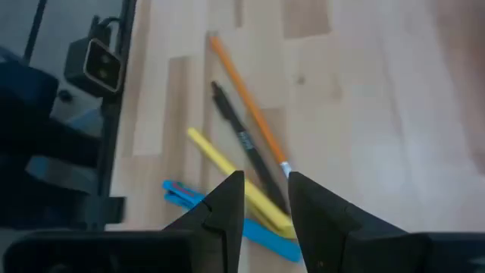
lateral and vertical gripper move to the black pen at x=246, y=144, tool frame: Left 0.8 centimetres; down 2.7 centimetres.
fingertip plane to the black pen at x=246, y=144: 11.1 centimetres.
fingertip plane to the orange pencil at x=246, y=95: 14.6 centimetres.
